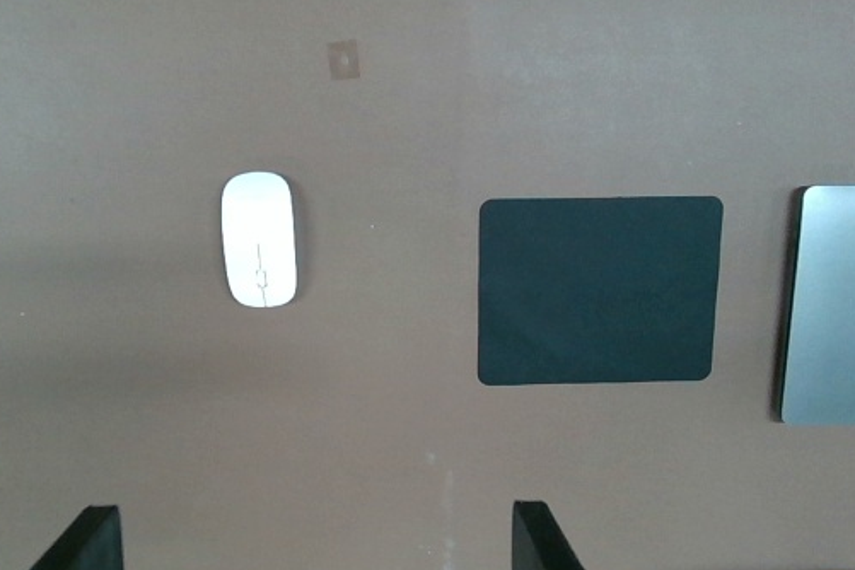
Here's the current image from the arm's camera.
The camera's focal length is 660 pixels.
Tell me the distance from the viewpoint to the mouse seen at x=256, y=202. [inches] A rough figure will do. Depth: 21 in.
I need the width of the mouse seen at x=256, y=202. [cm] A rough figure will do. Best guess: 6 cm.
